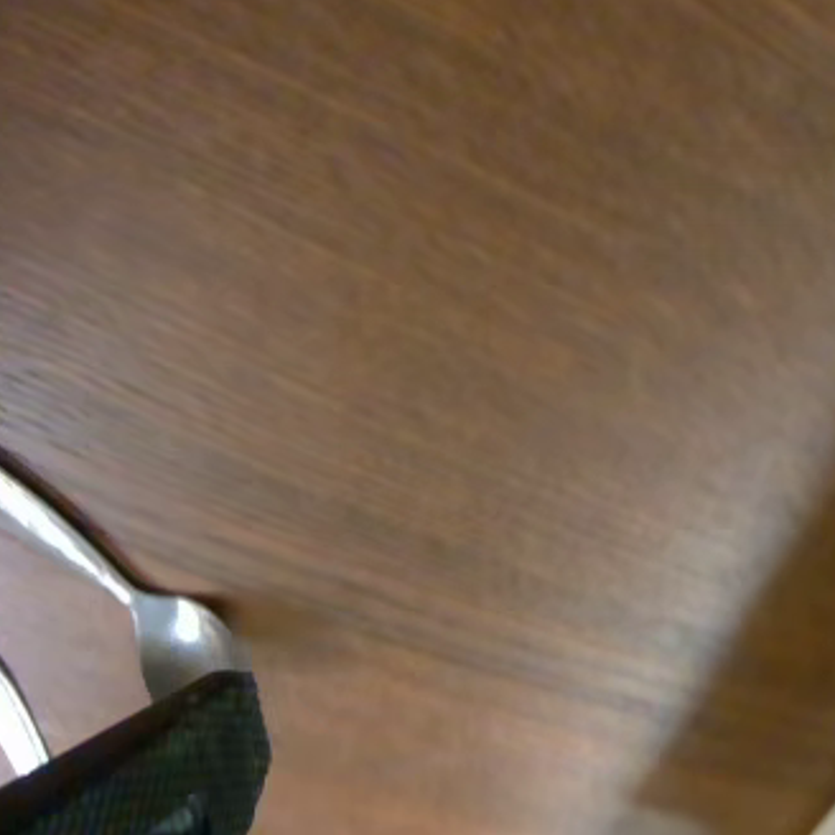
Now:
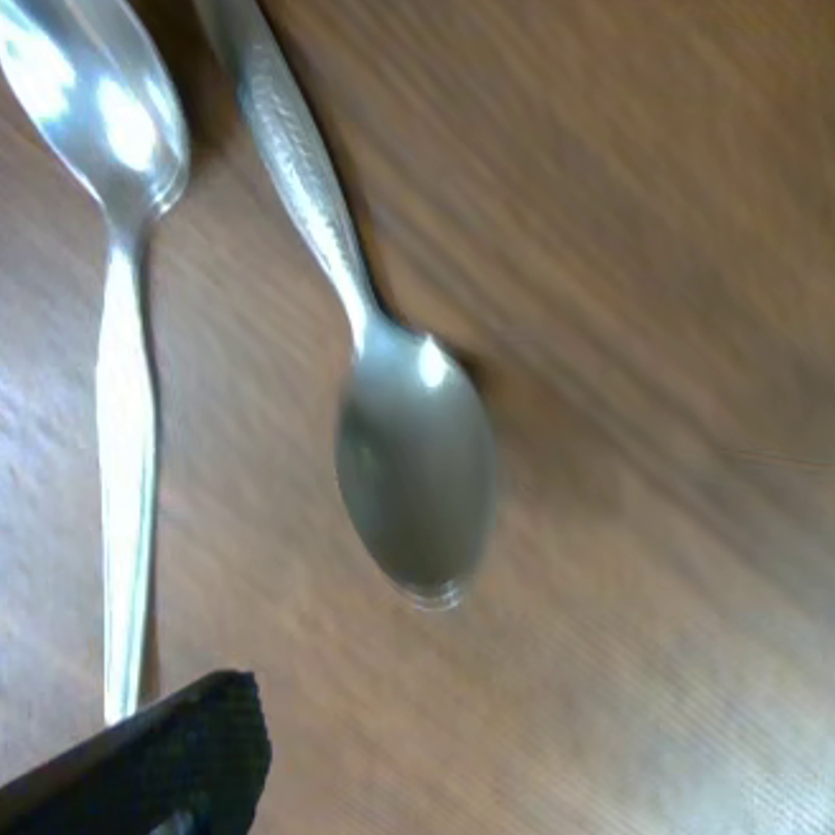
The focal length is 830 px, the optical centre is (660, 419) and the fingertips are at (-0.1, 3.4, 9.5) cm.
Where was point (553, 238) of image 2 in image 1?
[239, 517]
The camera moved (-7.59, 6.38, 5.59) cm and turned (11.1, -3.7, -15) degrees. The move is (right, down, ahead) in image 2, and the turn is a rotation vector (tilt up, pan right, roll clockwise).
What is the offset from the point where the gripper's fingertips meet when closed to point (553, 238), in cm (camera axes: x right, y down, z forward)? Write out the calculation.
Match in image 1: (239, 517)
Lens distortion: small
Corrected for the turn = (239, 517) rotated by (-11.1, 3.7, 15) degrees = (261, 571)
Parallax in y = 571 − 238 = 333 px
Pixels from centre = 571 − 419 = 152 px
Depth = (focal length × move down − pixels from centre × move ahead) ÷ parallax = (830 × 6.38 − 152 × 5.59) ÷ 333 = (5295.4 − 849.68) ÷ 333 = 4445.72 ÷ 333 = 13.4 cm
Right of the camera = (x − centre x) × depth ÷ focal length = (553 − 660) × 13.4 ÷ 830 = -1.7 cm
Down from the camera = (y − centre y) × depth ÷ focal length = (238 − 419) × 13.4 ÷ 830 = -2.9 cm
From the fingertips = (right, down, depth) − fingertips = (-1.7, -2.9, 13.4) − (-0.1, 3.4, 9.5) = (-1.6, -6.3, 3.9) cm
Between the fingers? no
